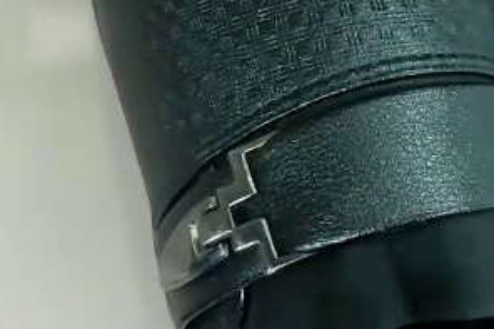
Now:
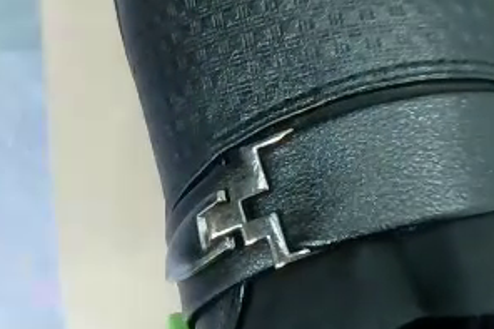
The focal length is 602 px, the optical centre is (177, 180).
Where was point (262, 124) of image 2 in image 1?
moved
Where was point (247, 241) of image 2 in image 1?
moved
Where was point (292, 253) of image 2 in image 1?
moved
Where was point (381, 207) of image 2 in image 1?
moved
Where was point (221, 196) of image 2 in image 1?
moved
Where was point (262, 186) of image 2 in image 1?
moved
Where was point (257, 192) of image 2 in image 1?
moved
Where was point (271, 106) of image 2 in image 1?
moved
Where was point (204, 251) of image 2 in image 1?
on the gripper
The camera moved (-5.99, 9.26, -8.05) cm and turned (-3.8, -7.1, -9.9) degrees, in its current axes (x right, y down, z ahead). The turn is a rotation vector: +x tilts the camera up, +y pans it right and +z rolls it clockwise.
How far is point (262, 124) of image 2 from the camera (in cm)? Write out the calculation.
Match in image 1: it moved, so can't triangulate
Estimated depth ≈ 11.1 cm
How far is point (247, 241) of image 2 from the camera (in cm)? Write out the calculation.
Match in image 1: it moved, so can't triangulate
Estimated depth ≈ 10.9 cm
